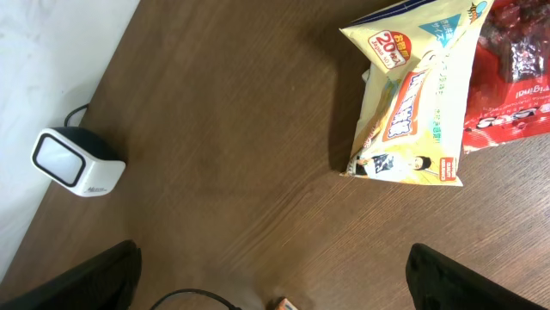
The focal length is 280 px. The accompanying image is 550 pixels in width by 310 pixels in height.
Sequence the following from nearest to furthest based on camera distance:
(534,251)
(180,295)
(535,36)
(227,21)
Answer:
1. (535,36)
2. (534,251)
3. (227,21)
4. (180,295)

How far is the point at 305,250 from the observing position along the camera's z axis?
406mm

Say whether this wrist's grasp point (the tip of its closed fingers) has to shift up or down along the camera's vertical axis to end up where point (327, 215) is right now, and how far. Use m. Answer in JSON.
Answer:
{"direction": "down", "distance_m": 0.051}

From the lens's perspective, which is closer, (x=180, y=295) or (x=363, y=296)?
(x=363, y=296)

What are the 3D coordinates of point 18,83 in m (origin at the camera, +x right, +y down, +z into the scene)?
(-0.387, -0.108, 0.421)

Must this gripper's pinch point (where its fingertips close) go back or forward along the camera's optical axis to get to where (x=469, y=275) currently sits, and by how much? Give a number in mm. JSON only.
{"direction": "back", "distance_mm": 25}

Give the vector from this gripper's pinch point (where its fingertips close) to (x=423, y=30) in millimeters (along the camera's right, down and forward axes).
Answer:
(131, -142, 146)

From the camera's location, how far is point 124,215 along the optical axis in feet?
1.754

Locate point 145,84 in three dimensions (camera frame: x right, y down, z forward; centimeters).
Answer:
(-22.0, -12.0, 48.2)

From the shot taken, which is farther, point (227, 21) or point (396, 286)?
point (227, 21)

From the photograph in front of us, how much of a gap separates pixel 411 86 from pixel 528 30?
11.5cm

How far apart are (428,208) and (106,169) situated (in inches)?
19.97

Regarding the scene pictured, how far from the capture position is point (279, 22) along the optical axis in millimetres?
386

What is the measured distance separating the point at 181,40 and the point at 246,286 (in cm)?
41.0

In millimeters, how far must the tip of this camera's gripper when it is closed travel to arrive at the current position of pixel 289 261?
348

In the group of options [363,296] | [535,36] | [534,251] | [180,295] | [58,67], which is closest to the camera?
[535,36]

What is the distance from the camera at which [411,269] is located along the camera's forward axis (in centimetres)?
9.3

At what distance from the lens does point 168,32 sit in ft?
1.491

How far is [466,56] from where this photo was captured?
0.886ft

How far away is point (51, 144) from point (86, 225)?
20.3 cm

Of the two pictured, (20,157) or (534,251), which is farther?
(20,157)

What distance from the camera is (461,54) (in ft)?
0.884

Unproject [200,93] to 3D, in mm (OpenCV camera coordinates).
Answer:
(-114, -96, 444)

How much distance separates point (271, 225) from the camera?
1.383 feet

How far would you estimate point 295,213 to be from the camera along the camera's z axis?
40.6 cm

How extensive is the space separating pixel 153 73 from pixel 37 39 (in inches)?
6.20

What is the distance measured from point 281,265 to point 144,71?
395 millimetres
